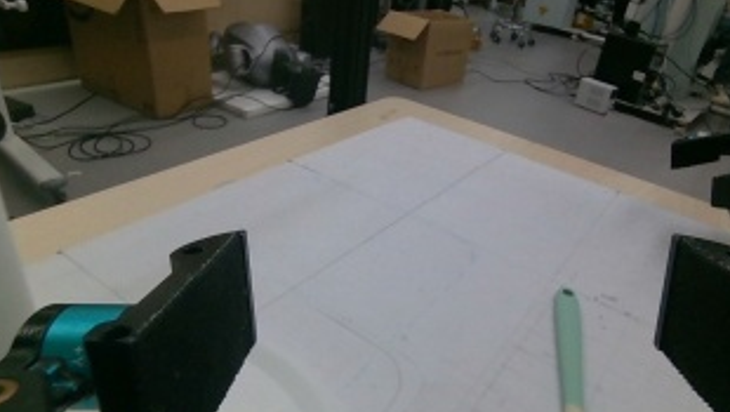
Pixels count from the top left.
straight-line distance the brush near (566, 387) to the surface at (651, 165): 2445 millimetres
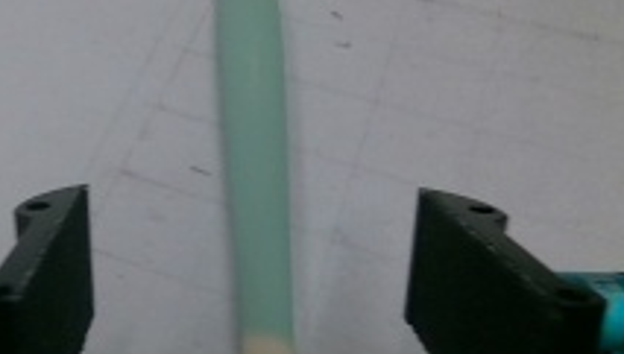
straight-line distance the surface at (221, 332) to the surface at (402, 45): 89 millimetres
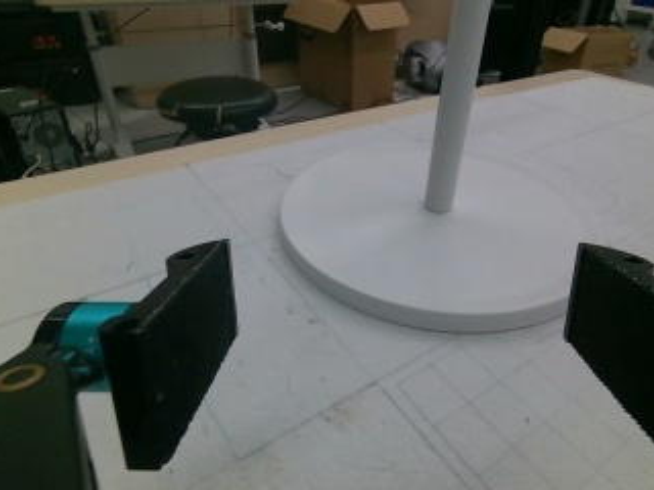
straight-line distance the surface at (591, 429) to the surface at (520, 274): 87 millimetres
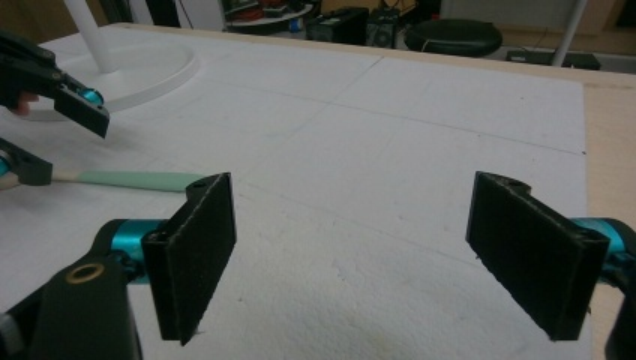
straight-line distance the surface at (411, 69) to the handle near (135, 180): 282 millimetres
